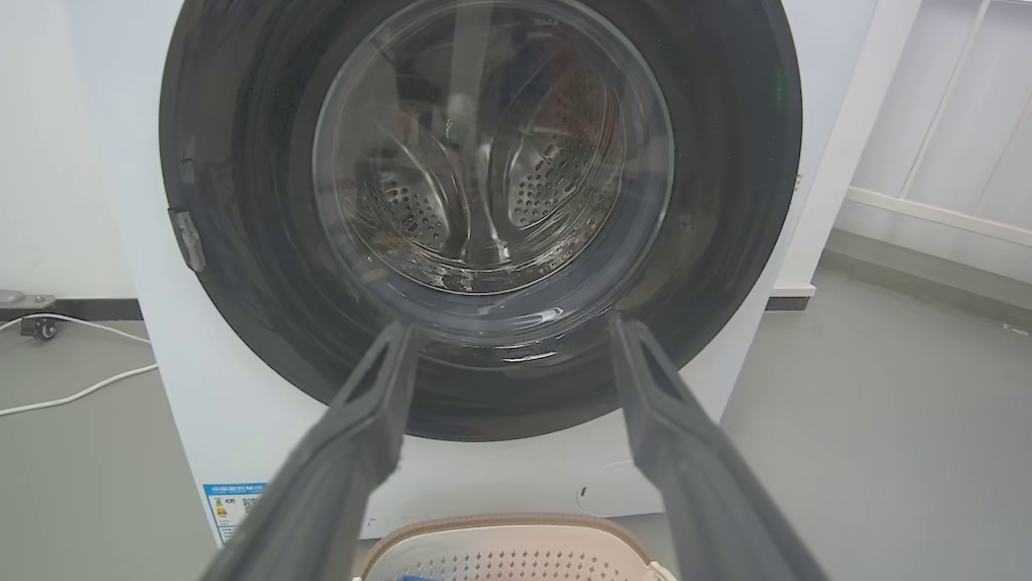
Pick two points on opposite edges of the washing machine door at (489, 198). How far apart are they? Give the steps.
Actual size ≈ 48.5 cm
Edge pixels: (167, 198), (787, 198)
Size in the image = 787 - 167 = 620 px
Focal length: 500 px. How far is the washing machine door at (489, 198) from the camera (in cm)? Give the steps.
Distance from the camera = focal length × actual size / size in the image = 500 × 48.5 / 620 = 39.1 cm
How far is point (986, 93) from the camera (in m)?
1.43
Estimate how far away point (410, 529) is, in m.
0.50
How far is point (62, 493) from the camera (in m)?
0.67
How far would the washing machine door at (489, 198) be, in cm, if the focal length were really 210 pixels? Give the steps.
Distance from the camera = focal length × actual size / size in the image = 210 × 48.5 / 620 = 16.4 cm
